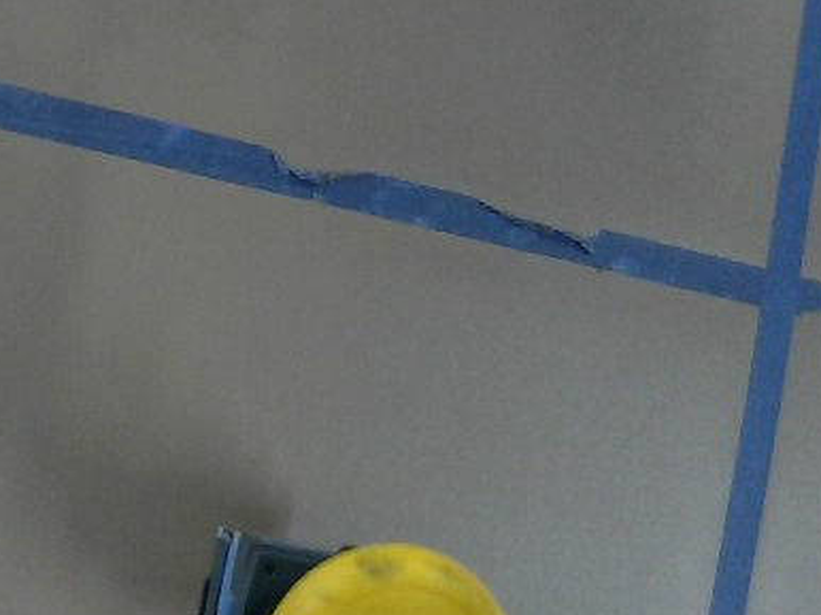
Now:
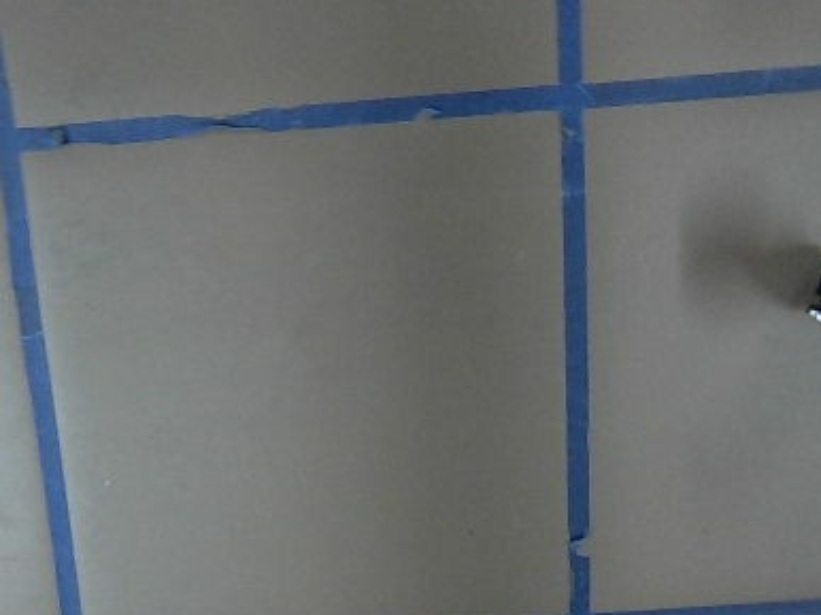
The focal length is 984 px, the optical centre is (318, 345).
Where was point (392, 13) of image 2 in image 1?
out of view
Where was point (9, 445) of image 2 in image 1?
out of view
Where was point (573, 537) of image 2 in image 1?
out of view
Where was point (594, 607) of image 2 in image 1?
out of view
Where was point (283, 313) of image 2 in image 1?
out of view
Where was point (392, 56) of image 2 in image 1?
out of view
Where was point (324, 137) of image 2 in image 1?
out of view
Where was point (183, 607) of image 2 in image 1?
out of view
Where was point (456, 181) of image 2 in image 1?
out of view
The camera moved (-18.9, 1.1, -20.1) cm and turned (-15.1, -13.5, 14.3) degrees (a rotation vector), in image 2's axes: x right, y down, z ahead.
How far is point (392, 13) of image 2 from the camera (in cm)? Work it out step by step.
Same point in image 1: out of view, so can't triangulate
Estimated depth ≈ 40.6 cm
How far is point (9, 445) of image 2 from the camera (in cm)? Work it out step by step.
Same point in image 1: out of view, so can't triangulate
Estimated depth ≈ 44.9 cm
